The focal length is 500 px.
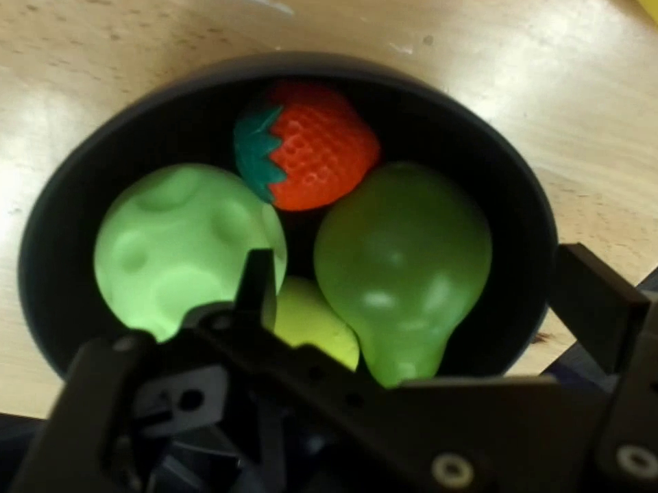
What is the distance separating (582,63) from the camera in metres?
0.182

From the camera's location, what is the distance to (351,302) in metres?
0.172

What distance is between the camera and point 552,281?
0.156 metres

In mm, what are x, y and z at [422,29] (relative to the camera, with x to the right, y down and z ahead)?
(32, -74, 172)

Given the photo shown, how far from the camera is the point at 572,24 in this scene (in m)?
0.173

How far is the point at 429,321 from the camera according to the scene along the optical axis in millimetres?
168

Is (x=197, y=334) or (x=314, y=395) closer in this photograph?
(x=314, y=395)

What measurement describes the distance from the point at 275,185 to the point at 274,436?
3.15 inches

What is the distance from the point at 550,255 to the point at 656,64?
3.53 inches

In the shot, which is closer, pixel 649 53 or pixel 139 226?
pixel 139 226

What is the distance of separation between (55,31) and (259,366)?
0.138 metres

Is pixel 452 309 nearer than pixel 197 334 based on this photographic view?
No

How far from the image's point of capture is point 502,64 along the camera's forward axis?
0.181 m

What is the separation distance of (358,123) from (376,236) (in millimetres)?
37

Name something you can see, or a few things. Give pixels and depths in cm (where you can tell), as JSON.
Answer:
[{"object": "strawberry", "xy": [319, 147], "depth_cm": 15.1}, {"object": "black bowl", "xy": [287, 63]}, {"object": "green pear", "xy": [404, 261], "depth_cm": 16.3}, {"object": "partly covered yellow toy", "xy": [315, 318], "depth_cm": 18.4}, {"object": "pale green dimpled toy", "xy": [178, 233], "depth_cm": 15.2}]

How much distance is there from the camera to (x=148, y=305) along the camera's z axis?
15.5 centimetres

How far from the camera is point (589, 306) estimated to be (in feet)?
0.442

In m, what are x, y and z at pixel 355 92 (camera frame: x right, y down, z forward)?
(0.009, -0.053, 0.173)
